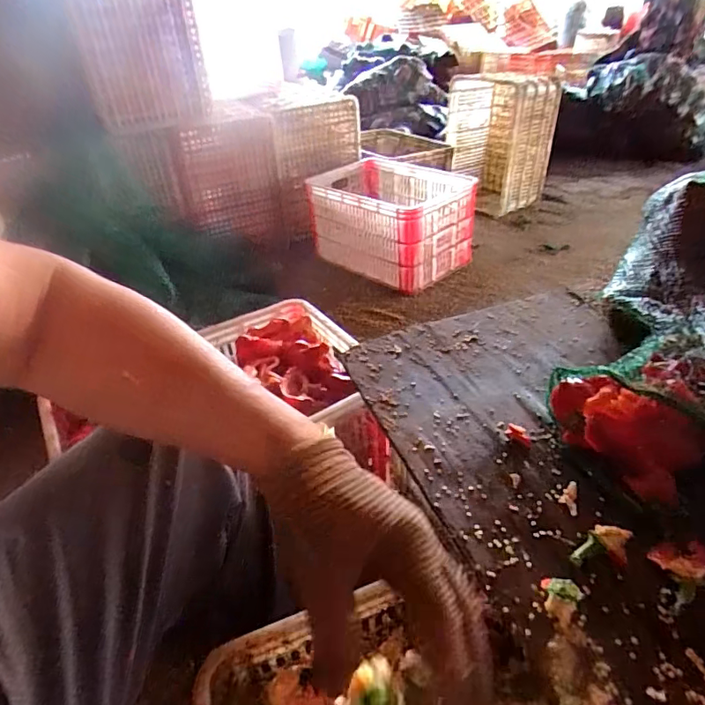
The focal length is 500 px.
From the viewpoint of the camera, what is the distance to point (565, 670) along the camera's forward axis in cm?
40.2

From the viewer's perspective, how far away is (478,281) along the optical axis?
1.615 meters

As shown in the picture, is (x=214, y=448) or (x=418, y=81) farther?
(x=418, y=81)

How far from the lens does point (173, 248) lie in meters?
1.709

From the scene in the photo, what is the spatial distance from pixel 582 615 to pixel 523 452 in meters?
0.188

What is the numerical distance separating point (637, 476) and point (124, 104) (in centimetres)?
142.0

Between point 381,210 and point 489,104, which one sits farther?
point 489,104

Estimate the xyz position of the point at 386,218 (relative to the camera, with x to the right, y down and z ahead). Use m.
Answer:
(0.098, -0.384, 1.443)

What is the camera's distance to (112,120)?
1361 millimetres

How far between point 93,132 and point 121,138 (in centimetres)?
8.0

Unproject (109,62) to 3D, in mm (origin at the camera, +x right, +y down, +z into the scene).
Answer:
(-583, -698, 1205)

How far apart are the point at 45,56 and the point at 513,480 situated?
1.492 m

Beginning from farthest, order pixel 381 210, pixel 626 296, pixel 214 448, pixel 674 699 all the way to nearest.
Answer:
pixel 381 210 → pixel 626 296 → pixel 674 699 → pixel 214 448

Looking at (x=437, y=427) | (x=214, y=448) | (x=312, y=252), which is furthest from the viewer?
(x=312, y=252)

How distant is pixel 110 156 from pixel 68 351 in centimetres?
133.6

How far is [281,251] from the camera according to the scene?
5.915ft

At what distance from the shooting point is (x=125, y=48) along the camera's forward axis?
1.155 m

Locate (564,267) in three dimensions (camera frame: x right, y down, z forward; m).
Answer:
(0.723, -0.290, 1.709)

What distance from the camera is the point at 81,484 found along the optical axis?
0.464 metres

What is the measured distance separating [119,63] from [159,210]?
0.478 m

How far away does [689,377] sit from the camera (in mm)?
508

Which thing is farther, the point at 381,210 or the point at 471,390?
the point at 381,210

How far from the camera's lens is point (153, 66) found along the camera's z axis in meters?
1.207
